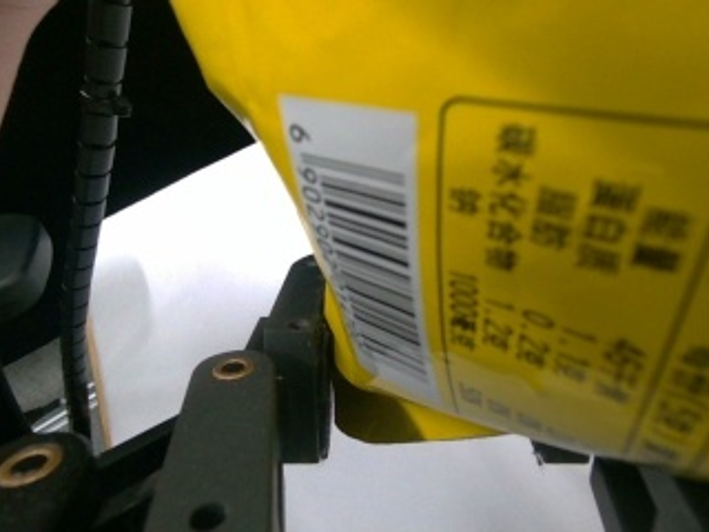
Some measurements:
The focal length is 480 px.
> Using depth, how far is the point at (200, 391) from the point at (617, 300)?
Approximately 5.5cm
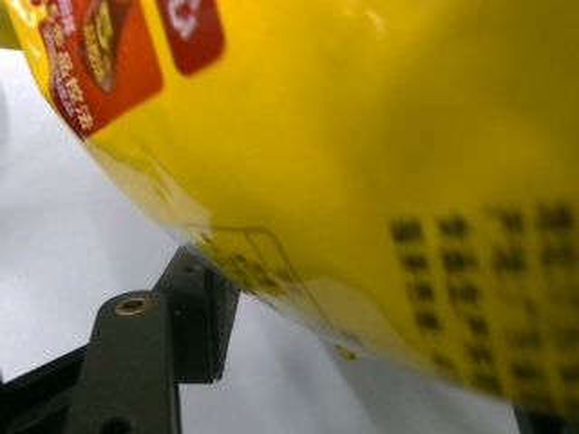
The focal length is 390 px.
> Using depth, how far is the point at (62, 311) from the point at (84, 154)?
Approximately 9.1cm
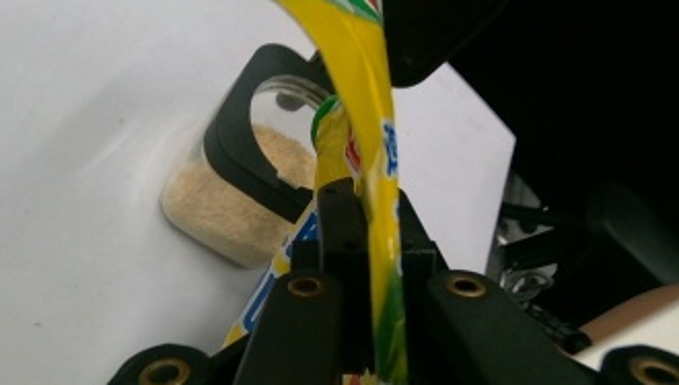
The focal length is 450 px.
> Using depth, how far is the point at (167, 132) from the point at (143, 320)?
Approximately 10.4cm
